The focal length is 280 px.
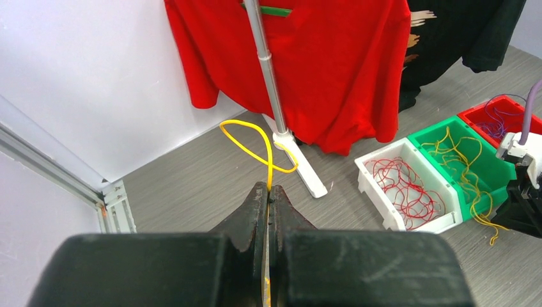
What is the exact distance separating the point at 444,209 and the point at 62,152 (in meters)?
0.804

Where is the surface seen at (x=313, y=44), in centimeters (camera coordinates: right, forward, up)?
(6.7, 43.0, 17.3)

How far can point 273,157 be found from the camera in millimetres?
680

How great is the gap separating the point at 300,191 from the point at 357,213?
0.426ft

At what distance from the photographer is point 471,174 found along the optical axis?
56.6cm

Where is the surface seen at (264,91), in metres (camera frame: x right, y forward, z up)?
(-0.013, 0.600, 0.137)

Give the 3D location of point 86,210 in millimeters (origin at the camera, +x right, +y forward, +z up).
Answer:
(-455, 675, -135)

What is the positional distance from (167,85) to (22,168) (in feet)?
1.075

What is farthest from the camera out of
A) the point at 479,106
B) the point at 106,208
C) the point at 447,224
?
the point at 106,208

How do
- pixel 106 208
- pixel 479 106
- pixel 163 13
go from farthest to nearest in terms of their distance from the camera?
pixel 106 208
pixel 479 106
pixel 163 13

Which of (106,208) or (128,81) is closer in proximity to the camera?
(128,81)

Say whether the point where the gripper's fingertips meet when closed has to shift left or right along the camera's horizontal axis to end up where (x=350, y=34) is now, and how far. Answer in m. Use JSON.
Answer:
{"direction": "right", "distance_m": 0.115}

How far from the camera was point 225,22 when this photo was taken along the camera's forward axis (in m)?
0.489

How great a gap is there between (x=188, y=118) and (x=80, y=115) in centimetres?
23.3

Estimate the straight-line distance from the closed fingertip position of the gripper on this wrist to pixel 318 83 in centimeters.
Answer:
37.5

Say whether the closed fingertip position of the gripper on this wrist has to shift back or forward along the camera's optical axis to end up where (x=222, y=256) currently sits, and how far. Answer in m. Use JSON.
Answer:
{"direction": "back", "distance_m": 0.113}

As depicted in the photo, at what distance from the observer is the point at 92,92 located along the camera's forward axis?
1.844ft

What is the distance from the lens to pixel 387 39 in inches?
14.91

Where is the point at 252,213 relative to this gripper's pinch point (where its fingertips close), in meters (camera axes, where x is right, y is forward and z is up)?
(-0.004, -0.051, -0.003)

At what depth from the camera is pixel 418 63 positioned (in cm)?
63.9

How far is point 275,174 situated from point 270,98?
0.591 ft

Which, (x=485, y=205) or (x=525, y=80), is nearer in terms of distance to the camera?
(x=485, y=205)

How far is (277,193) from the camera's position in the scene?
4.95 inches

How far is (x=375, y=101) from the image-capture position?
469 millimetres

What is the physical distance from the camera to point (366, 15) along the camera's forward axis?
1.187 feet

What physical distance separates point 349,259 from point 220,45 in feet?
1.866

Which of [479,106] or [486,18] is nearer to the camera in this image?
[486,18]
